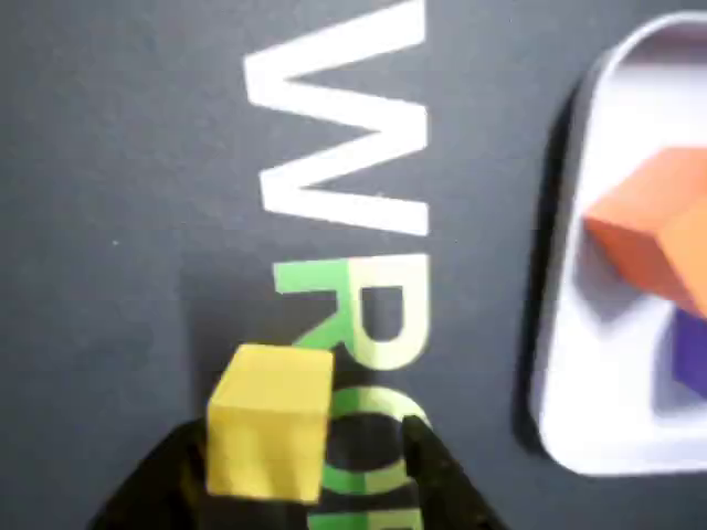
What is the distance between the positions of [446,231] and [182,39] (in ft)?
0.237

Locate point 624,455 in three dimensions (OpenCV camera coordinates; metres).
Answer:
(0.073, 0.049, 0.101)

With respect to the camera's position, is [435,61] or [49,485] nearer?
[435,61]

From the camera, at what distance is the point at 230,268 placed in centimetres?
9.6

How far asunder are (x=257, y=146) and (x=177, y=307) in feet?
0.150

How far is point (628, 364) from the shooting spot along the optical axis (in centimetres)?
10.2

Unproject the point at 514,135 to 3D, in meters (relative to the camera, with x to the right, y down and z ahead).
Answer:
(0.037, -0.031, 0.088)

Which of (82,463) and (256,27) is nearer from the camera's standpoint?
(256,27)

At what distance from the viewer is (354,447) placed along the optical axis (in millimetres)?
113

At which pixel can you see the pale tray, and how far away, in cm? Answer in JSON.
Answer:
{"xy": [574, 366], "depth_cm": 10.1}

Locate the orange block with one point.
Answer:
[657,226]

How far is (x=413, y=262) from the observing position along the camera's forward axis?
0.316 ft

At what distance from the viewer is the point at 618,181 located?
0.294 feet

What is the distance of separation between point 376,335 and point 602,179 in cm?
6.6

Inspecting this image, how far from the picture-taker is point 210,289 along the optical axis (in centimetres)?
9.8

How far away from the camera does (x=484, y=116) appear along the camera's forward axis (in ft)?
0.284

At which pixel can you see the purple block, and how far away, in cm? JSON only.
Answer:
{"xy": [695, 353], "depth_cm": 9.5}

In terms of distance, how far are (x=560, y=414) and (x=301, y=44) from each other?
112 mm

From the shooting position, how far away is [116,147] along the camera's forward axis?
87 mm

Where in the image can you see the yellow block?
[267, 424]
